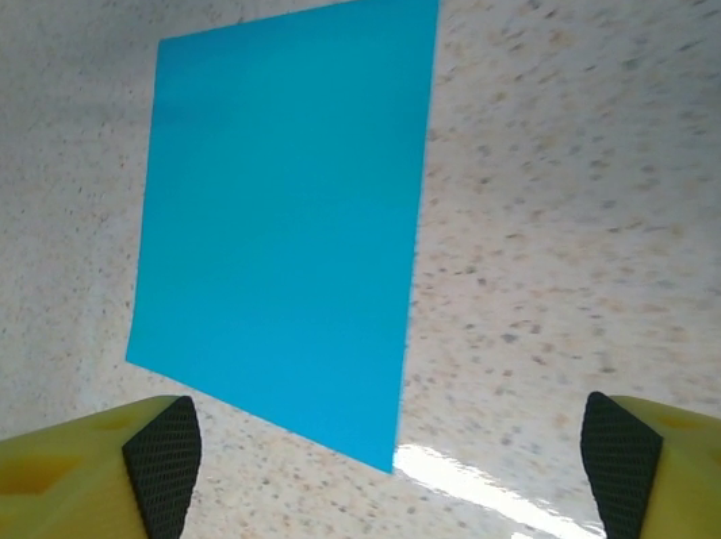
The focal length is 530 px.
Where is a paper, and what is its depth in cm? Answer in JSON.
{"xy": [287, 207], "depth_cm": 24.3}
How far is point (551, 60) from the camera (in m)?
0.17
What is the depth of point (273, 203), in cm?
24.7
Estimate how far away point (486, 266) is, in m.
0.18
